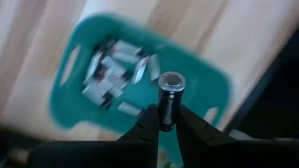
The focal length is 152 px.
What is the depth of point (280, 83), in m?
0.306
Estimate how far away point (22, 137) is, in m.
0.241
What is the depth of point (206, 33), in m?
0.255
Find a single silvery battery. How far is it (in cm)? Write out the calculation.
Position in the image: (169, 99)
Edge pixels: (158, 101), (181, 102)
Size in pixels = sqrt((181 - 158)**2 + (102 - 101)**2) = 23 px
Physical size ~ 1.2 cm
Distance from the camera = focal length * physical size / size in pixels = 152 * 1.2 / 23 = 7.9 cm
